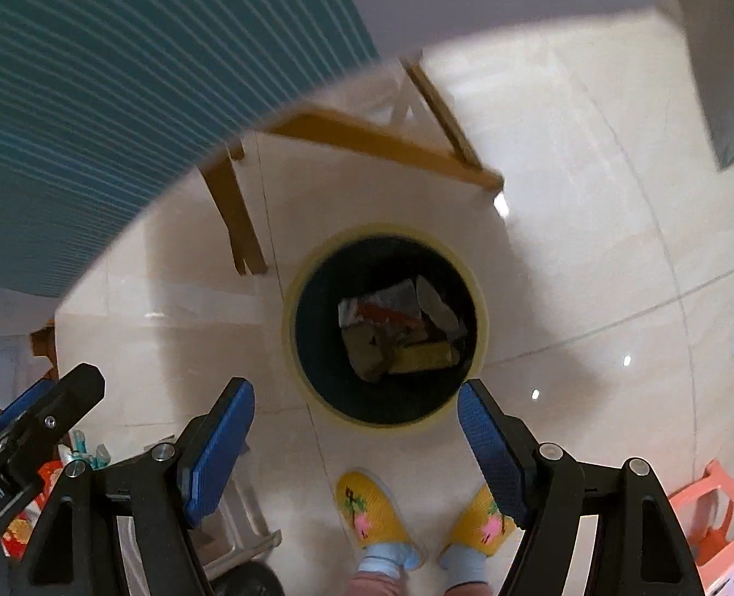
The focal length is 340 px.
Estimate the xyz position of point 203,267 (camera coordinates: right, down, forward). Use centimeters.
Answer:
(-40.5, -7.6, 76.7)

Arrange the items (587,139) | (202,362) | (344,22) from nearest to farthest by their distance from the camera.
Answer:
1. (344,22)
2. (587,139)
3. (202,362)

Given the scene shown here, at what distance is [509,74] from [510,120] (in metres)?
0.13

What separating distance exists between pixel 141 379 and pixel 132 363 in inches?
2.79

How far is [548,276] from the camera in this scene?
51.9 cm

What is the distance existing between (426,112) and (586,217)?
373mm

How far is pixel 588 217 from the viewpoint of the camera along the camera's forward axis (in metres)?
0.50

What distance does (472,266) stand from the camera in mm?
562

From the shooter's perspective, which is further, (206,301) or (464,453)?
(206,301)

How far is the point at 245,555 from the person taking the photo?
1.862ft

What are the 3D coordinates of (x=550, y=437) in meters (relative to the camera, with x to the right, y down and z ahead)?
(0.329, 0.246, 0.497)

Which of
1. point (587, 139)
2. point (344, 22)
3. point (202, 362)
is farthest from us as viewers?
point (202, 362)

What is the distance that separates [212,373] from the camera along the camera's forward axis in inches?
29.06

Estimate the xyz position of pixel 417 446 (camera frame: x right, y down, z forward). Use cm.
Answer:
(9.7, 27.6, 58.1)

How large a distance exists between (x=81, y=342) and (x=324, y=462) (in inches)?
46.07

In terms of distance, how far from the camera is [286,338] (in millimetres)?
403

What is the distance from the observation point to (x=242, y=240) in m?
0.53

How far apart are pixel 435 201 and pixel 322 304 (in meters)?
0.30

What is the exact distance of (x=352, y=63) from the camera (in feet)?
0.28

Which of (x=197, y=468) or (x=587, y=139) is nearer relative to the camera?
(x=197, y=468)

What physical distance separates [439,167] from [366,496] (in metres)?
0.59

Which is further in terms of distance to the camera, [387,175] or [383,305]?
[387,175]

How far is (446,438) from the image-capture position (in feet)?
1.85
